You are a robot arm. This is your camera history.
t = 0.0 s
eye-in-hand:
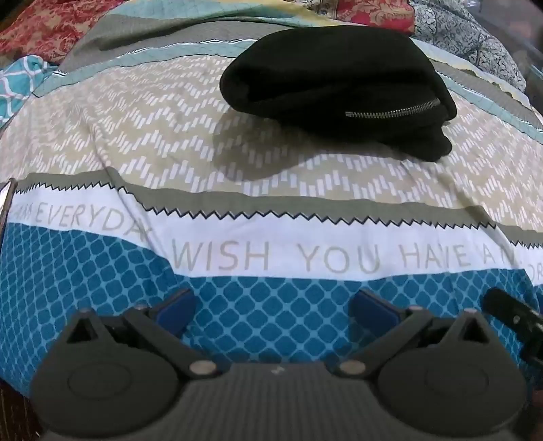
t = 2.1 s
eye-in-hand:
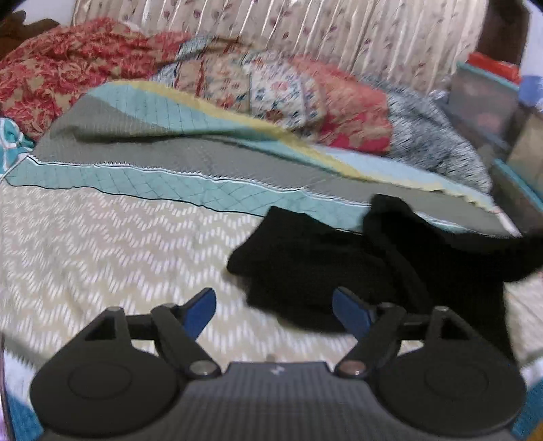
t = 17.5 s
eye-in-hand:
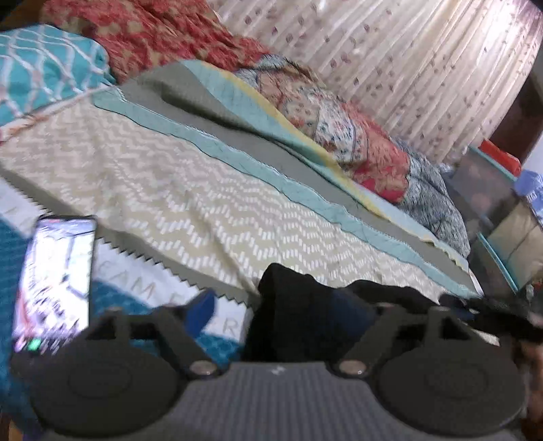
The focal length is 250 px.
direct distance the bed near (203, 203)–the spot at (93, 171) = 16 cm
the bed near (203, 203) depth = 31 cm
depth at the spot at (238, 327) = 22 cm
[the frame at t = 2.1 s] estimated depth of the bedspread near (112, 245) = 26 cm
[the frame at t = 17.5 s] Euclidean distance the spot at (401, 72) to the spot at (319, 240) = 127 cm
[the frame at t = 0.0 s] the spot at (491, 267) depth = 15 cm
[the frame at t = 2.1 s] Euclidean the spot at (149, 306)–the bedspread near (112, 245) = 10 cm
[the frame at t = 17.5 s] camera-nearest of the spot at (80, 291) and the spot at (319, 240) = the spot at (80, 291)
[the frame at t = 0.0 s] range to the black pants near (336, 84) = 17 cm
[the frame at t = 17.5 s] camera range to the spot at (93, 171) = 25 cm
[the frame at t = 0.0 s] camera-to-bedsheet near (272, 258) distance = 16 cm
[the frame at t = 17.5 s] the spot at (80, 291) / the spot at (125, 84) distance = 55 cm
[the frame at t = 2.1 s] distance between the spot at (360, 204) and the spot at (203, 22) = 109 cm
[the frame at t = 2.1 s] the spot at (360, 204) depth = 46 cm
